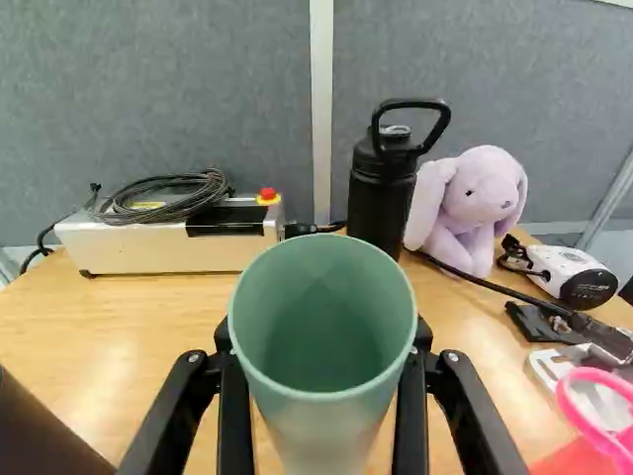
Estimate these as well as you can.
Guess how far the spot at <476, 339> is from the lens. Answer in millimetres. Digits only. 322
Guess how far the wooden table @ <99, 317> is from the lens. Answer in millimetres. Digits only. 344
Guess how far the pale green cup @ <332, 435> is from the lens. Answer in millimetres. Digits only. 89
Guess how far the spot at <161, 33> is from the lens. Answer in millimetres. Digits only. 402
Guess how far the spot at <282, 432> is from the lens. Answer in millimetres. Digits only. 99
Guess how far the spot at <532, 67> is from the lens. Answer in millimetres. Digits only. 475
